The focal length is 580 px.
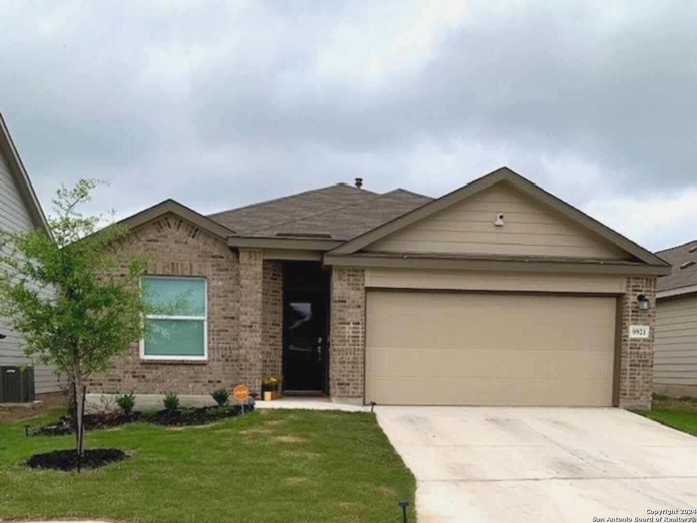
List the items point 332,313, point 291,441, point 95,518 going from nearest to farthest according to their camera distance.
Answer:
point 95,518
point 291,441
point 332,313

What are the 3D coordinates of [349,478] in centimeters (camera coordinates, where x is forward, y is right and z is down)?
(626, 1, 234)

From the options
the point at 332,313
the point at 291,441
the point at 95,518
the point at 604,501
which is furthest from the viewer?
the point at 332,313

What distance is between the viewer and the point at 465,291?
11.0 metres

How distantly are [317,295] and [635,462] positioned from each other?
7.04m

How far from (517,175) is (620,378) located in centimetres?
433

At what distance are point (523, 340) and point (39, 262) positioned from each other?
8310mm

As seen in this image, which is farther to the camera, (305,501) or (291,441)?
(291,441)

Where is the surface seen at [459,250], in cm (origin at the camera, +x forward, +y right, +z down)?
(1109, 212, -21)

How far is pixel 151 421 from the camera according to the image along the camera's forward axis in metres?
9.34

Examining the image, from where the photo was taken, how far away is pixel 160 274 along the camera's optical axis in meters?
10.7

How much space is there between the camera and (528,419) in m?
9.86

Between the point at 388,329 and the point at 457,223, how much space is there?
2422 mm

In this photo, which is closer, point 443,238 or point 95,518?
point 95,518

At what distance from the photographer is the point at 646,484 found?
259 inches

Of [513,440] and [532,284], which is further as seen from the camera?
[532,284]

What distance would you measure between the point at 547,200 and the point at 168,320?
24.6 ft

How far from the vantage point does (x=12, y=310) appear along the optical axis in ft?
22.0

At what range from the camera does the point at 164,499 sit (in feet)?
17.9

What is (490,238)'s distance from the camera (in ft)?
36.7

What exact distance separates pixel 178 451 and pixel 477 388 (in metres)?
5.89

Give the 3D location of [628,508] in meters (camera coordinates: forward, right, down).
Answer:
(5.75, 2.78, 2.45)

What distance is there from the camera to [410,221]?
427 inches
